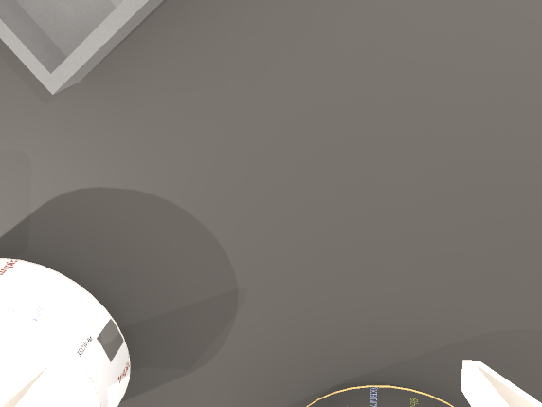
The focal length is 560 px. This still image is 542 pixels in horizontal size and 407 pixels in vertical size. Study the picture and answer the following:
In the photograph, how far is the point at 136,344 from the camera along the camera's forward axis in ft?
0.748

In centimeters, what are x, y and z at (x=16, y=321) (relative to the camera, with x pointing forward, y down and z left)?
(18.9, 3.9, 8.5)

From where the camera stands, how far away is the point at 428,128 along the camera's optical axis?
17.0 cm

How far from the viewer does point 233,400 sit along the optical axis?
232 millimetres

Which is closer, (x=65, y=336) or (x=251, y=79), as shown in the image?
(x=251, y=79)

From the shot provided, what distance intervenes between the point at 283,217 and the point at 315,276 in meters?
0.025

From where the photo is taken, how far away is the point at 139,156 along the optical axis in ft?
0.627

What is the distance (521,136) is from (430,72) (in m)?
0.034

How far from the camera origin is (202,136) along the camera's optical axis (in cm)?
18.4

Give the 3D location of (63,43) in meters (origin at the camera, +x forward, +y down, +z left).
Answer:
(0.175, -0.050, 0.064)

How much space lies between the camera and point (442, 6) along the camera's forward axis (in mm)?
155

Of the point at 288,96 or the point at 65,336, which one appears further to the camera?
the point at 65,336

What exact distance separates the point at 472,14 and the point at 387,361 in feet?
0.411

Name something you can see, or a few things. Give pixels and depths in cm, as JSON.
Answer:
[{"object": "can", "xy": [47, 330], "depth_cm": 19.2}]

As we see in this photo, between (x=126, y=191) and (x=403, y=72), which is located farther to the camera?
(x=126, y=191)

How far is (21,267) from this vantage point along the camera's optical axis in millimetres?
210

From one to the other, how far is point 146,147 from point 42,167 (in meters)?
0.041

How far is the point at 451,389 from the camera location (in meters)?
0.210
